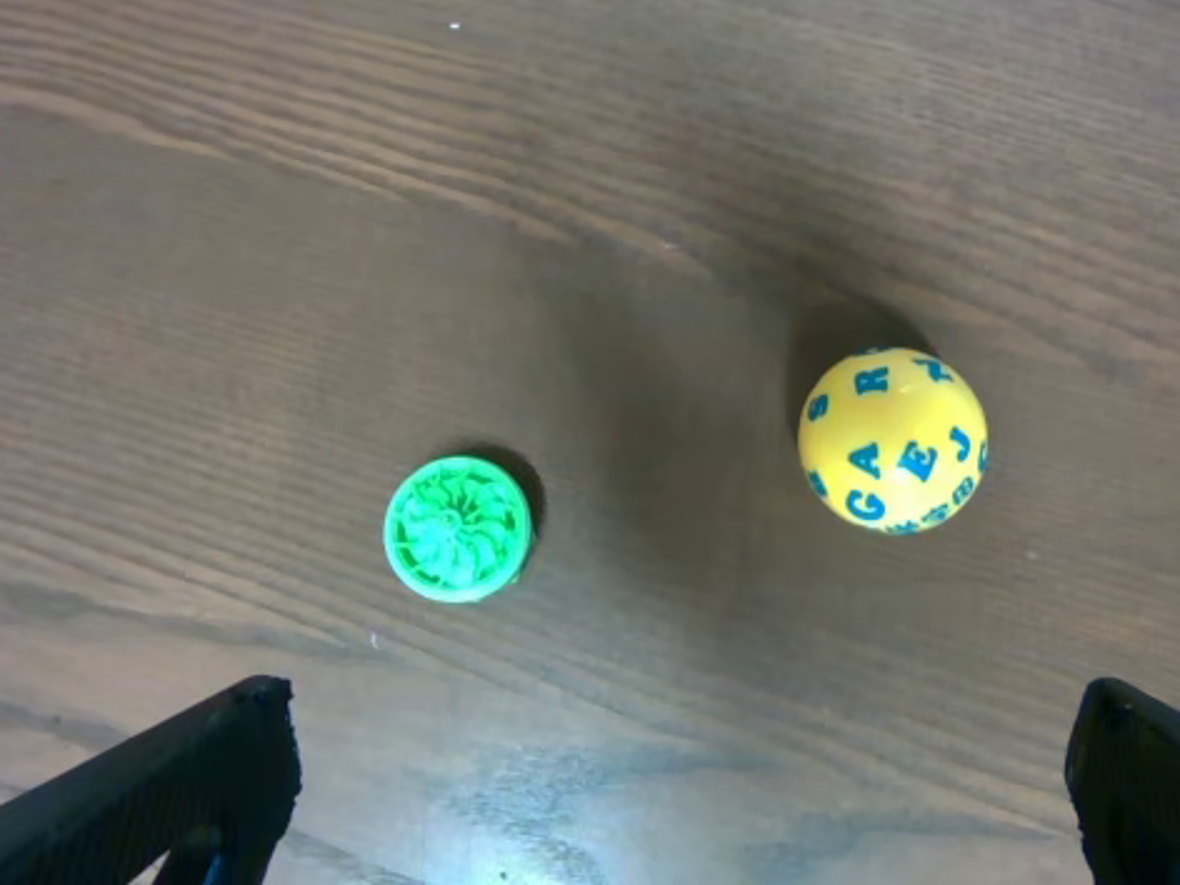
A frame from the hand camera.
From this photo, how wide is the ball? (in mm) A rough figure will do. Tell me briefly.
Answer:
Maybe 62 mm.
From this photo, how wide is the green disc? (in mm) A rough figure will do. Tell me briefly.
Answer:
Maybe 52 mm.
